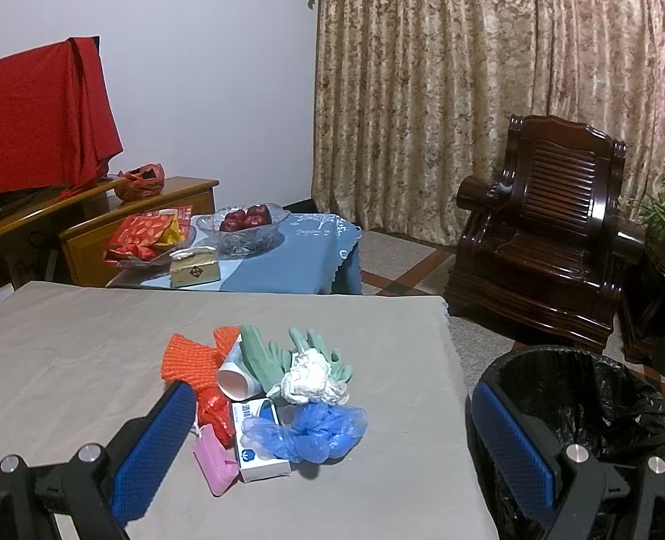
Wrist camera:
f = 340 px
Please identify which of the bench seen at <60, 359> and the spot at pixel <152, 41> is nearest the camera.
the bench seen at <60, 359>
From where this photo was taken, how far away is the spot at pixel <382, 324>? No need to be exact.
around 2 ft
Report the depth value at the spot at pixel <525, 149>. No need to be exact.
around 5 ft
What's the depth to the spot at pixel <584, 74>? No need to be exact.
around 4 ft
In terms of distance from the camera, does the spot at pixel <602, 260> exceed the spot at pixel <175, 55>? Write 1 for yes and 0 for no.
0
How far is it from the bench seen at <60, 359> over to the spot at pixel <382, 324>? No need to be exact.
around 2 ft
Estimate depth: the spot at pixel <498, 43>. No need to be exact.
around 5 ft
